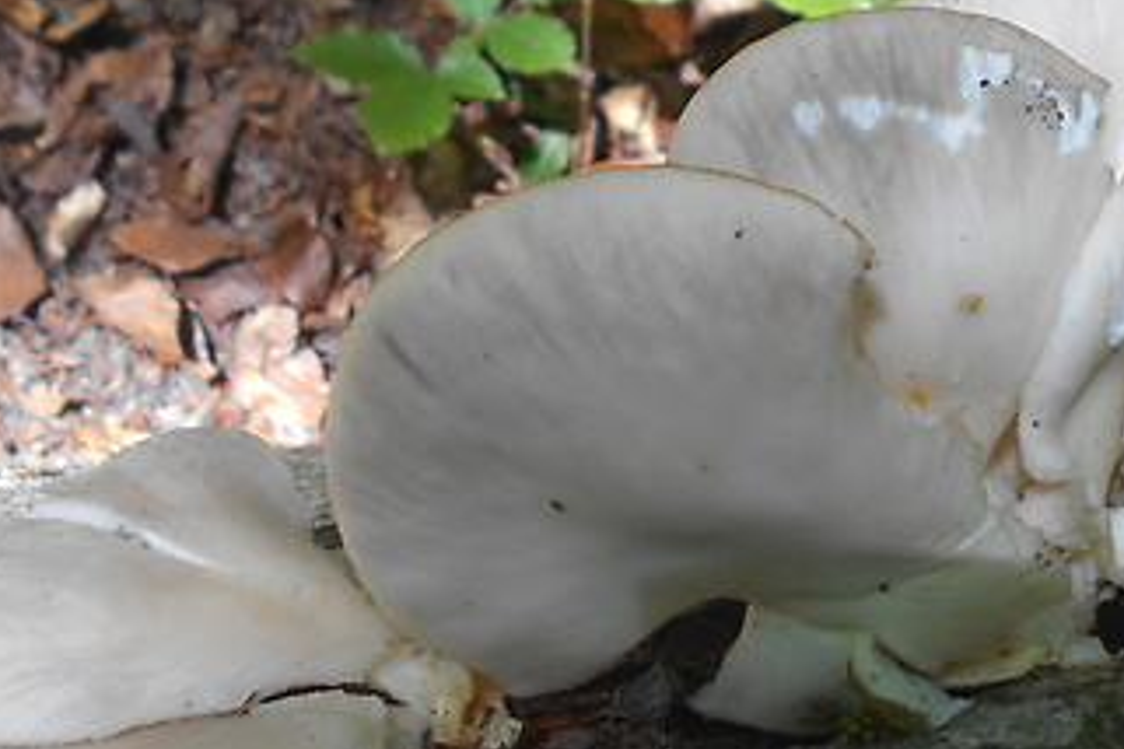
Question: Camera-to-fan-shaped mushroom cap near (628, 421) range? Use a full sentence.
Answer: The camera sees the fan-shaped mushroom cap near (628, 421) at a depth of 8.9 in.

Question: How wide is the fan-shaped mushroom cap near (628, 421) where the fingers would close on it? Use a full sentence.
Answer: The breadth of the fan-shaped mushroom cap near (628, 421) is about 3.7 in.

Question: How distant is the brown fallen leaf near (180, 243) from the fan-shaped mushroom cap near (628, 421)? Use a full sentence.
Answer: As the crow flies, the fan-shaped mushroom cap near (628, 421) to the brown fallen leaf near (180, 243) is 19.0 in.

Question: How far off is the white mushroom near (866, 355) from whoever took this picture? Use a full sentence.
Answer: The distance between the camera and the white mushroom near (866, 355) comes out to 9.8 in.

